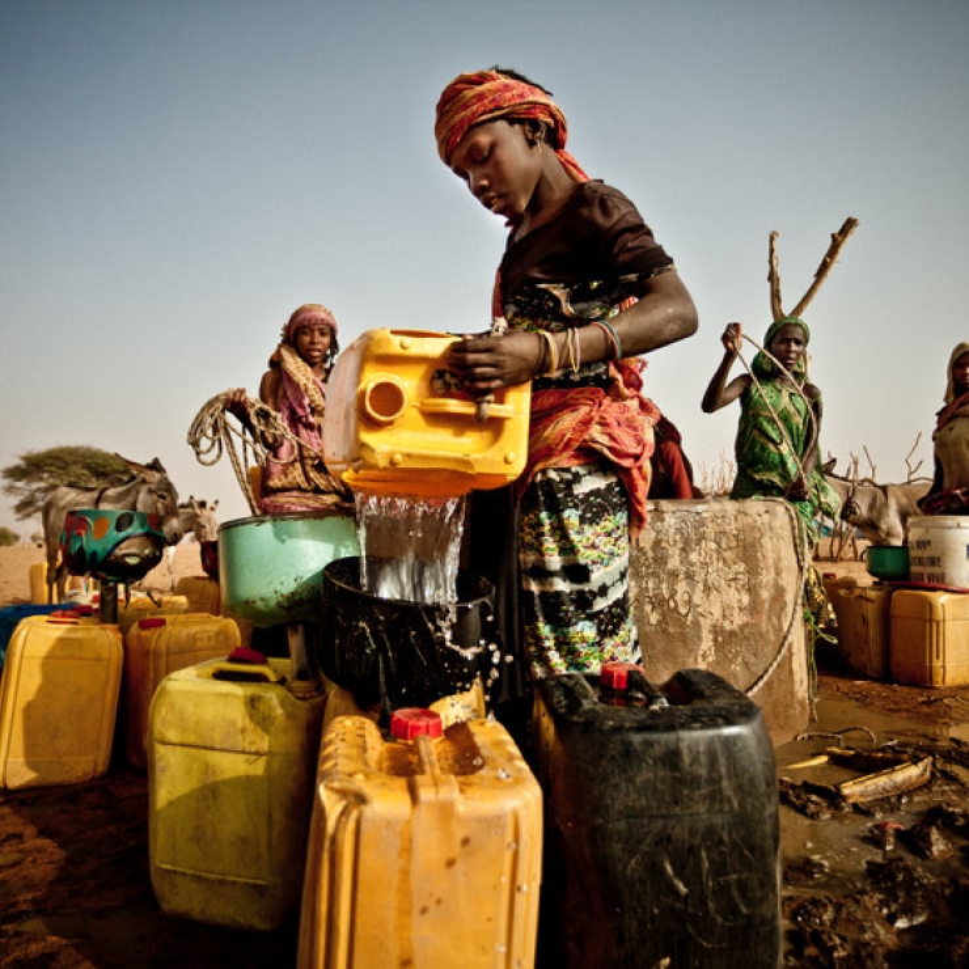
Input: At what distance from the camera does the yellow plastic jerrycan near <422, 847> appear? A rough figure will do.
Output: 1.2 m
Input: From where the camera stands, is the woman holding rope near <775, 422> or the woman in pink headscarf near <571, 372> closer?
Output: the woman in pink headscarf
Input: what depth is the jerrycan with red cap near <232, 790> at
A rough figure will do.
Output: 1.6 m
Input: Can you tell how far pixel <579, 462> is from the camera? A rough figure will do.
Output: 1.6 m
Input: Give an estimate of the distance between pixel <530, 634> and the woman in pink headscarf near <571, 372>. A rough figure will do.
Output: 0.5 m
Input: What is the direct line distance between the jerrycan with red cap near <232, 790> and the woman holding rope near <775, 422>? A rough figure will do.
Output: 2.9 m
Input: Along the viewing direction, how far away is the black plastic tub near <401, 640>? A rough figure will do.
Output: 1.5 m
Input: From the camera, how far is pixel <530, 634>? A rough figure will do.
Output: 1.6 m
